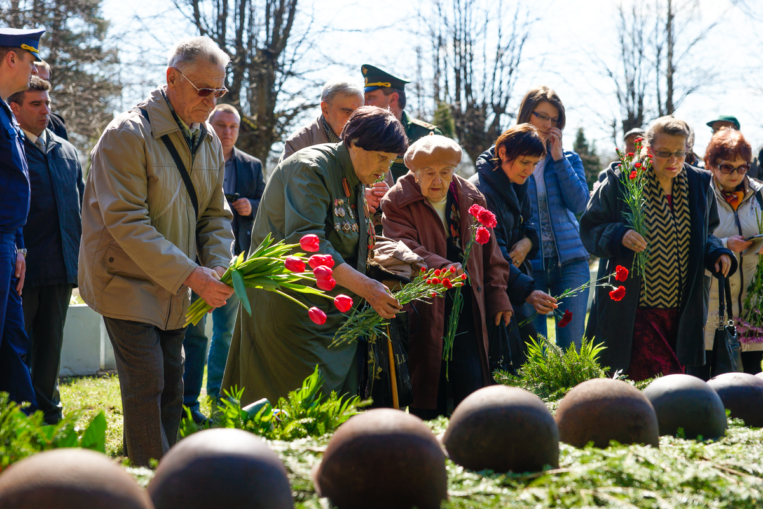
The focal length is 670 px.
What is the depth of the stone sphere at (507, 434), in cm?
181.2
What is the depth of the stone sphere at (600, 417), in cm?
208.2
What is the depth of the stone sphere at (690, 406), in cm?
238.5
